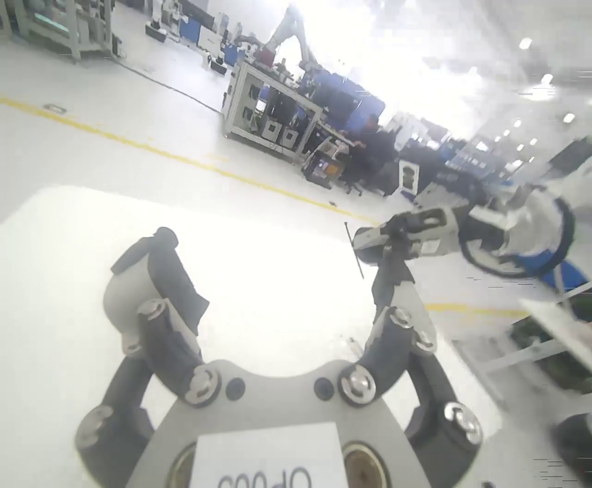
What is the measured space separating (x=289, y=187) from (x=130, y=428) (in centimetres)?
277.0

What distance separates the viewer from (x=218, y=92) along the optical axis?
15.067ft

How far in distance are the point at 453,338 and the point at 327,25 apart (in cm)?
676.6

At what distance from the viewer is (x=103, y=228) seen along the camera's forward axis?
0.392m

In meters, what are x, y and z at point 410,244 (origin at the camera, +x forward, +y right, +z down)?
(0.262, 0.161, 0.003)

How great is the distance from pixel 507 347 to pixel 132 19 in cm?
878.2

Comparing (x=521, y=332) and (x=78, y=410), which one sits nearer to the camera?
(x=78, y=410)

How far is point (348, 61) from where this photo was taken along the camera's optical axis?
5.285m

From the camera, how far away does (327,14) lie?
4.794m

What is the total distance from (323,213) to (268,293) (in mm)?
2276

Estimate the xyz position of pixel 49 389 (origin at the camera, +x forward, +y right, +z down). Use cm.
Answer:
(22.4, -25.6, 16.0)

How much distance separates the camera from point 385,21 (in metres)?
4.891

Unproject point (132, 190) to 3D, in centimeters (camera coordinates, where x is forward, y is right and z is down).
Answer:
(148.1, -109.3, -37.2)

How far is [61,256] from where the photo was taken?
0.324 m

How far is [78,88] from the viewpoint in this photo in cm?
211.0

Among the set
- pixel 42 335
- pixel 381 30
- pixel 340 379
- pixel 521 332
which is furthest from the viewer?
pixel 381 30

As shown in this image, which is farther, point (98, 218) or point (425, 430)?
point (98, 218)

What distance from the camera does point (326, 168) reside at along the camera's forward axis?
10.407 ft

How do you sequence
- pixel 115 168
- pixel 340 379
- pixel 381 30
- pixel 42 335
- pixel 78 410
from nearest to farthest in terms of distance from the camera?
1. pixel 340 379
2. pixel 78 410
3. pixel 42 335
4. pixel 115 168
5. pixel 381 30

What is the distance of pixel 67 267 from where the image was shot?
0.317 m

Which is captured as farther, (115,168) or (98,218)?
(115,168)

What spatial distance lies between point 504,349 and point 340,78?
3.980 m

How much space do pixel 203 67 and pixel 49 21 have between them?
3.973 m
